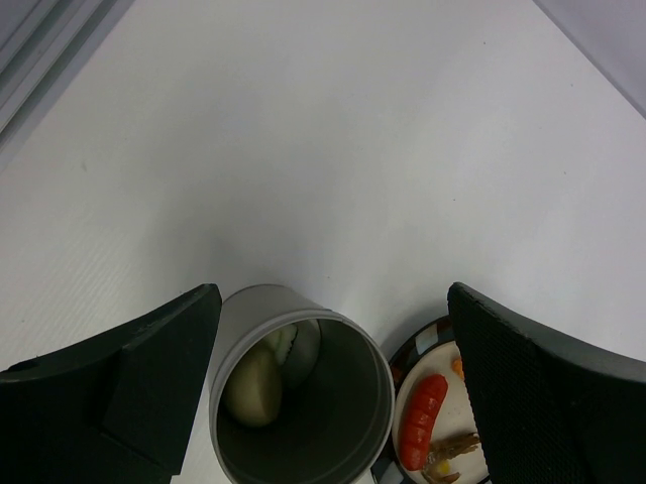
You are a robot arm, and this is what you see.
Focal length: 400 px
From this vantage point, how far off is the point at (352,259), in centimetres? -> 38.6 cm or so.
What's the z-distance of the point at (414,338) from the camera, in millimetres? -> The point at (414,338) sits about 376 mm away.
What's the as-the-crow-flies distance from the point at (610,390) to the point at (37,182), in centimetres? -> Close to 36.9 cm.
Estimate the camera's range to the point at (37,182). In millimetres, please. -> Somewhere near 303 mm.
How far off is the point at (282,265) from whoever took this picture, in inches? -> 14.3 in, roughly.
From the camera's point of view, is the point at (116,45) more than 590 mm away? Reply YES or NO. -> NO.
